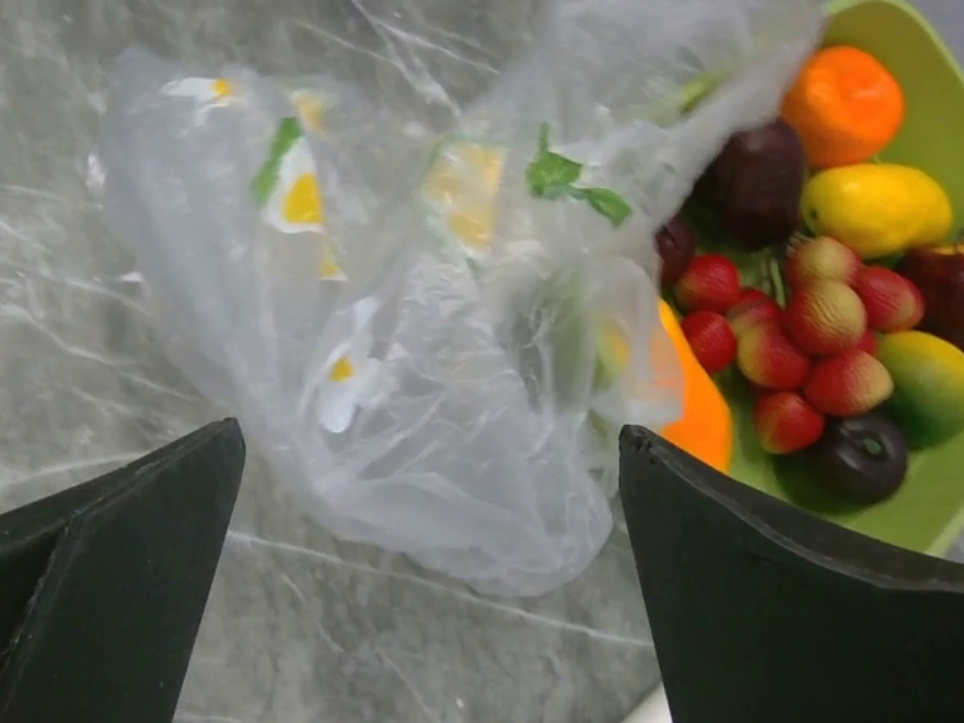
1. To push the maroon apple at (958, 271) out of the shot without it ever being centred, should the camera turn left or right?
[A] left [B] right
A
2. If the robot grabbed at the view's centre and missed the maroon apple, which way should the next attempt move, left or right?
[A] left [B] right
B
